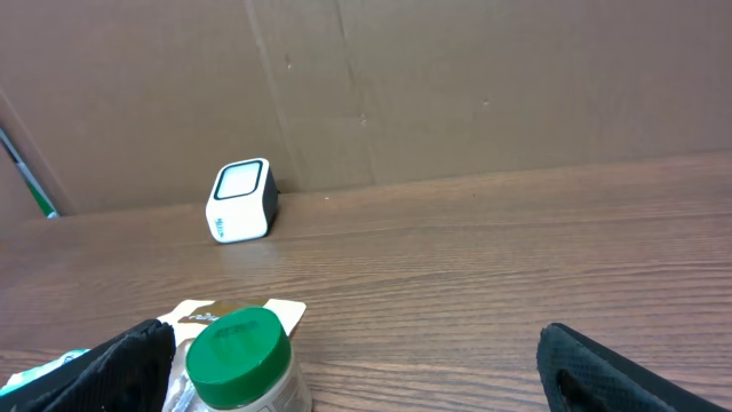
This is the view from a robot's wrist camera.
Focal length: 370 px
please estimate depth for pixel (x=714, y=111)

around 50.5 cm

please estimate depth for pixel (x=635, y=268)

around 35.4 cm

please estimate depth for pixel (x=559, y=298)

around 34.1 cm

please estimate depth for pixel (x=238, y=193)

around 56.5 cm

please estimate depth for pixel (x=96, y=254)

around 63.9 cm

